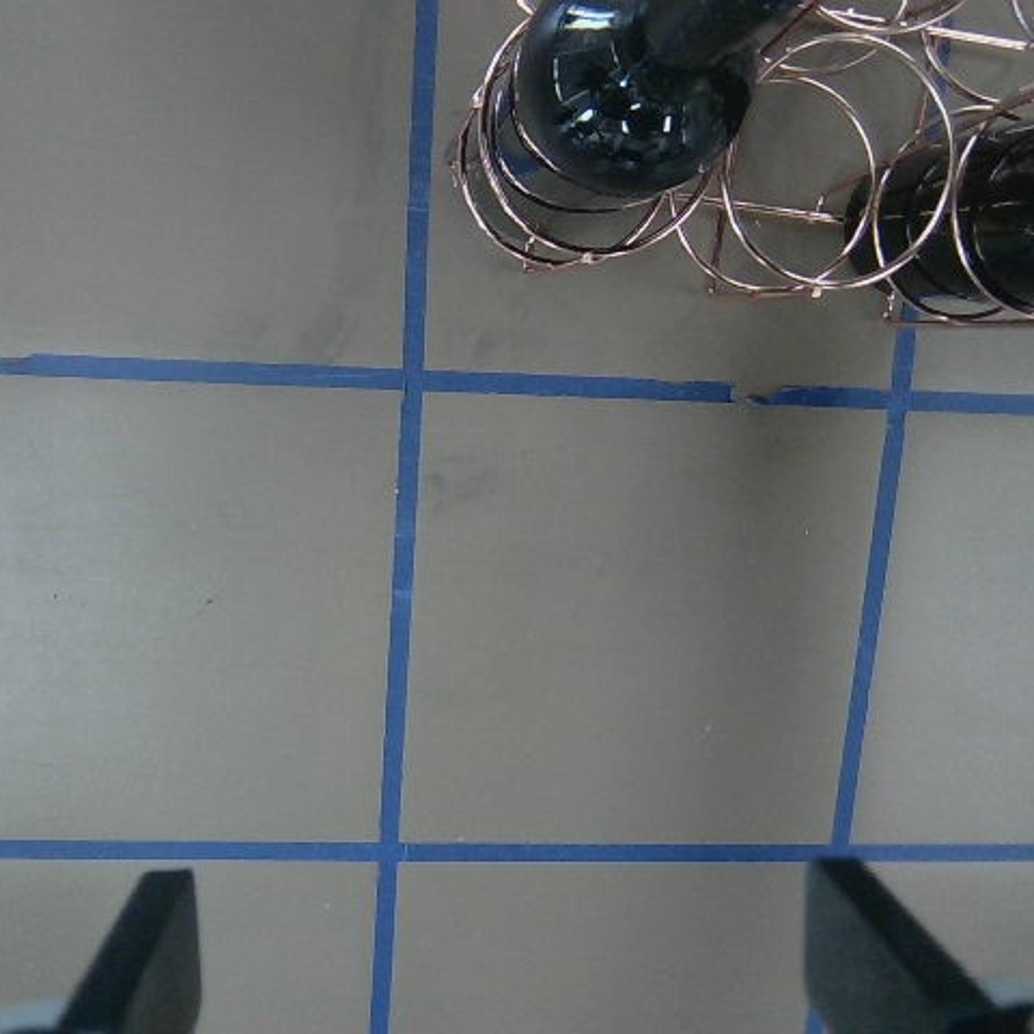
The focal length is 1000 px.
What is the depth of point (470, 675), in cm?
49.3
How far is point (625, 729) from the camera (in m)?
0.504
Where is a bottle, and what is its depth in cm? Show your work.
Location: (627, 87)
Endpoints: (511, 100), (748, 100)
Span in the image = 748 - 511 = 237 px
Physical span ≈ 7.0 cm
Depth = focal length × physical span / span in the image = 1000 × 7.0 / 237 = 29.5 cm
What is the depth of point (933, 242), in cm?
38.1
